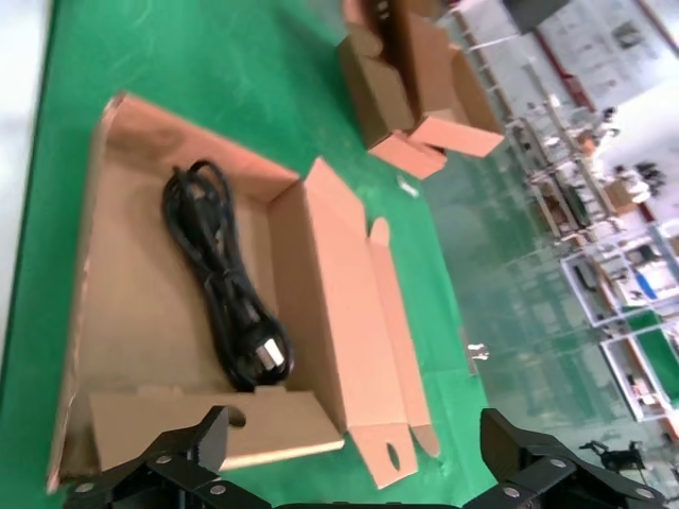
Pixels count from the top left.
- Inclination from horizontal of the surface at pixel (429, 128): 87 degrees
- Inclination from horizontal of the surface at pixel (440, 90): 71 degrees
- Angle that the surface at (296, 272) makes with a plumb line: 9 degrees
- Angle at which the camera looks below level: 35 degrees
